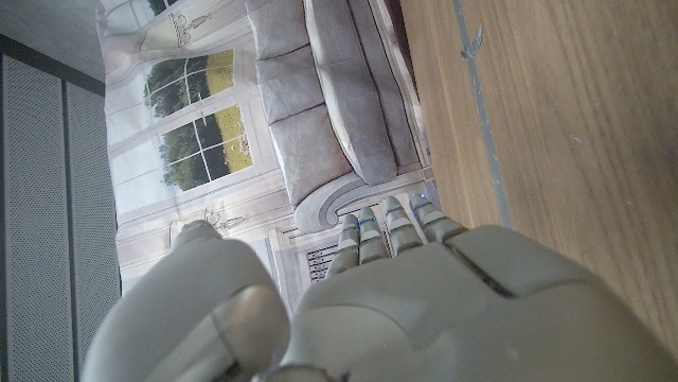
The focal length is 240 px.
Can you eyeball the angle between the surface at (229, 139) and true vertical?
1 deg
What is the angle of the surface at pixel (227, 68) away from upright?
12 deg
